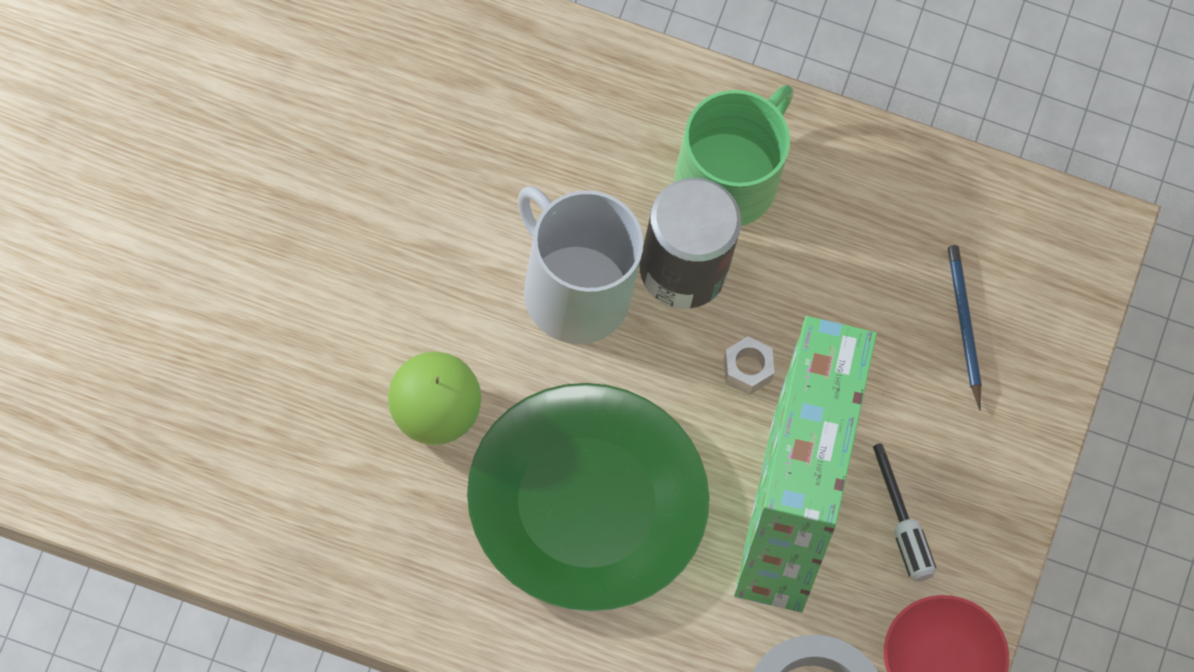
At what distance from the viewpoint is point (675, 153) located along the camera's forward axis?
3.936m

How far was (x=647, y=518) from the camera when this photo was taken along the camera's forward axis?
3.806 meters

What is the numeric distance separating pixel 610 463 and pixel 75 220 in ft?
1.602

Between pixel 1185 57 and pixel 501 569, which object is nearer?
pixel 501 569

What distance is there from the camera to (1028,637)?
4.629 metres

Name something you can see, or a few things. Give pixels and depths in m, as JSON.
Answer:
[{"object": "pen", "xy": [965, 321], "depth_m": 3.889}, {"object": "mug", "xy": [580, 263], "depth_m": 3.886}]

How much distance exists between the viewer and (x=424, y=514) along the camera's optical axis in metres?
3.796

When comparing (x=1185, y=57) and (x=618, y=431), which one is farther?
(x=1185, y=57)

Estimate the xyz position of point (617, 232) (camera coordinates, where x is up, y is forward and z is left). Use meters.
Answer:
(0.085, 3.837, -0.016)

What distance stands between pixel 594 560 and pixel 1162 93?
4.289 feet

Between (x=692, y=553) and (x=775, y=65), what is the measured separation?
1162 millimetres

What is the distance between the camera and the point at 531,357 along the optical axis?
12.649 feet

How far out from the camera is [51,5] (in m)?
3.940

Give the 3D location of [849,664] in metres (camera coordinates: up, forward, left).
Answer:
(-0.264, 3.752, -0.203)

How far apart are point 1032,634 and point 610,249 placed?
3.087 feet

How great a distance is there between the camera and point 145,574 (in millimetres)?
3756

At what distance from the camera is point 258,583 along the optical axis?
3761 mm
